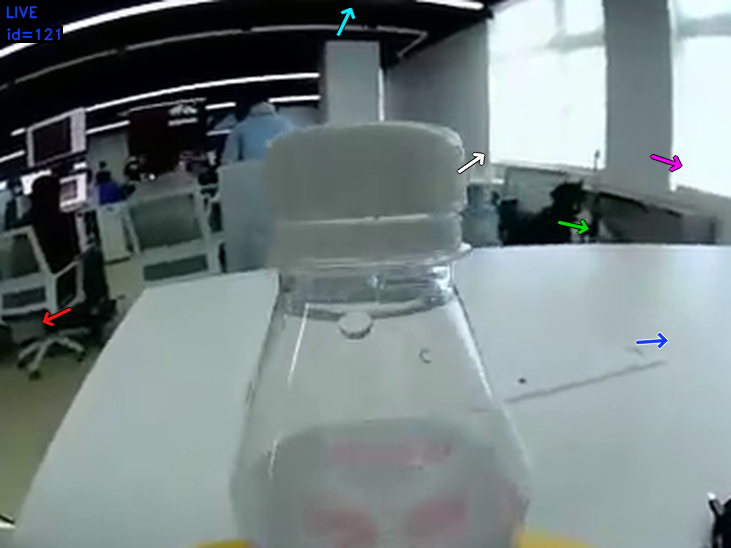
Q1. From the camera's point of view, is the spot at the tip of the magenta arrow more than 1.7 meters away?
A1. Yes.

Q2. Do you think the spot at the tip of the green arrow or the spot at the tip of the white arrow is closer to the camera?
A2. The spot at the tip of the green arrow is nearer.

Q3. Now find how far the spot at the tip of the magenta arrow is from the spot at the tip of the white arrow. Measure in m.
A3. Looks like 2.40 meters.

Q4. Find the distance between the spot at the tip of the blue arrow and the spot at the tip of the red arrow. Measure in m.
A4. Just about 3.12 meters.

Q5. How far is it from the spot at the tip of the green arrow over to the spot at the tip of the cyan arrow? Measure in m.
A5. Looks like 3.59 meters.

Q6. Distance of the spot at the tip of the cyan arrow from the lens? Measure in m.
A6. Approximately 4.41 meters.

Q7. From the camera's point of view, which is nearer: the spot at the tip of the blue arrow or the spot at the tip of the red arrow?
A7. The spot at the tip of the blue arrow sits closer.

